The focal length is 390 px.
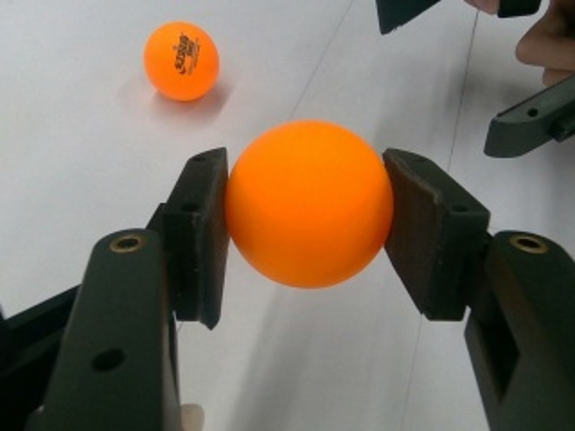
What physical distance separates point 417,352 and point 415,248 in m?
0.10

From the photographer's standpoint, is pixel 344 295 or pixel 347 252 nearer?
pixel 347 252

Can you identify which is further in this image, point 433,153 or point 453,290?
point 433,153

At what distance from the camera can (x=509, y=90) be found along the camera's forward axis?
0.26 metres

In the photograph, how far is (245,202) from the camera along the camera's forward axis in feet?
0.25

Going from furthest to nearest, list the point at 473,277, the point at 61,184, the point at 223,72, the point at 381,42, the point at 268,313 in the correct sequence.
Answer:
the point at 381,42 → the point at 223,72 → the point at 61,184 → the point at 268,313 → the point at 473,277

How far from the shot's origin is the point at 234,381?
146 millimetres

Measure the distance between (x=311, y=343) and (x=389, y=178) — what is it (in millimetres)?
94

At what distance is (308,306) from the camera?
0.17 m

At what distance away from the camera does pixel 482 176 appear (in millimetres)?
217

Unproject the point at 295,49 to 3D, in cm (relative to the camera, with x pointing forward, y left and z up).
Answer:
(26.4, -0.5, 11.3)

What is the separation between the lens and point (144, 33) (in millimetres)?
257

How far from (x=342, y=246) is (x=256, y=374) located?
0.09 metres

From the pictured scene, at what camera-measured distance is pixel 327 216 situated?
72mm

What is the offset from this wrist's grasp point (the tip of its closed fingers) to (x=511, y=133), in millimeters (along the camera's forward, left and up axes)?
(26, -74, 23)

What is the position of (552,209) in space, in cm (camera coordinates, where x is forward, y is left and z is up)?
(20.9, -14.1, 0.3)

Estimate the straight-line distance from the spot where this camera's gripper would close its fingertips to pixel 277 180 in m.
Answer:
0.03

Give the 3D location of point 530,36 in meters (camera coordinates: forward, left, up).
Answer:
(0.208, -0.130, 0.095)

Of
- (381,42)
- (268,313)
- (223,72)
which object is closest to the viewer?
(268,313)

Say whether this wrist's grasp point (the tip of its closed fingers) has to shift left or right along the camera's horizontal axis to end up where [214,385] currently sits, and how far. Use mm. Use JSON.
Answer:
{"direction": "left", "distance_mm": 30}

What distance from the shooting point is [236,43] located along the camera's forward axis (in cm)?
26.1

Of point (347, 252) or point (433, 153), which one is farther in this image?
point (433, 153)

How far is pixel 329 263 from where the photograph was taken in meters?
0.08

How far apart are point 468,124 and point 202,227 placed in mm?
222

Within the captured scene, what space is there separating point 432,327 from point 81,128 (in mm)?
200

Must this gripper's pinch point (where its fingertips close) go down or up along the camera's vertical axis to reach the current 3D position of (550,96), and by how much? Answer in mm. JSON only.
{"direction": "up", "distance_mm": 35}

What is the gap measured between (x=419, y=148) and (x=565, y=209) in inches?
3.25
